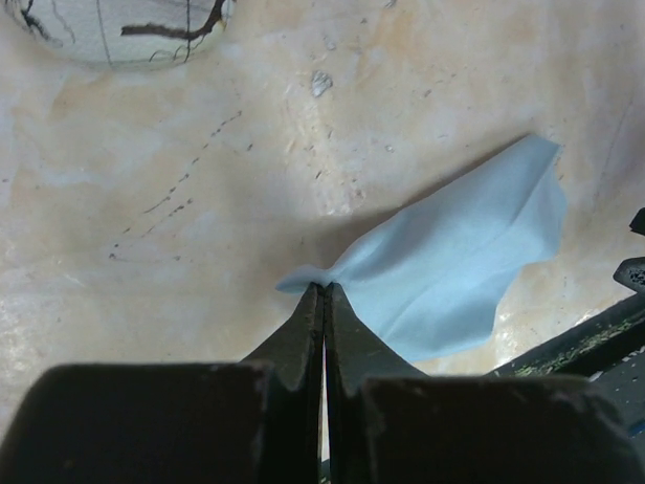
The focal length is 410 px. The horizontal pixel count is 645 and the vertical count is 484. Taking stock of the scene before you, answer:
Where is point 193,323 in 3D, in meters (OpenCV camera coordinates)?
(-0.050, 0.031, 0.157)

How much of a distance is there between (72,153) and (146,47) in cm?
4.7

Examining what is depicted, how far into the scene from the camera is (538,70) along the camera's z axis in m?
0.188

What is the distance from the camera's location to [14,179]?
0.126 metres

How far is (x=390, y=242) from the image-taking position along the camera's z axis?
16.5 cm

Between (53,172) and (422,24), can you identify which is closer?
(53,172)

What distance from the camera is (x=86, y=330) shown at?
0.471 feet

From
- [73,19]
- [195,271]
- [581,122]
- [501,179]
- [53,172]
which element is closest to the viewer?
[73,19]

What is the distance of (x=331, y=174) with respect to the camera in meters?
0.163

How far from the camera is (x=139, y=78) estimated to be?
0.434ft

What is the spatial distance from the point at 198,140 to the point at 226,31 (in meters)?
0.038

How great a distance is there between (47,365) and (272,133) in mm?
114

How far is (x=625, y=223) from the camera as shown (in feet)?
0.771

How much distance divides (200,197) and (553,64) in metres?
0.173

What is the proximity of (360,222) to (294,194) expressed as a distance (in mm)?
32

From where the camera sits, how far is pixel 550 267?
22.0 centimetres

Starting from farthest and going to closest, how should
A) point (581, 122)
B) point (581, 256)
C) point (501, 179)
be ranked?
point (581, 256), point (581, 122), point (501, 179)

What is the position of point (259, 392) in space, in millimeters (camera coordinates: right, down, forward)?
(-5, 12, 34)

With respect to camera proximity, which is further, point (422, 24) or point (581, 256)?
point (581, 256)

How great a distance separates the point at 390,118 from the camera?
16.7 centimetres

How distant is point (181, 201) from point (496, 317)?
6.57 inches

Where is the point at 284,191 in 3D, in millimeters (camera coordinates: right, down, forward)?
(-15, -20, 158)

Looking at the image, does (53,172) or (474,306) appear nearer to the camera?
(53,172)
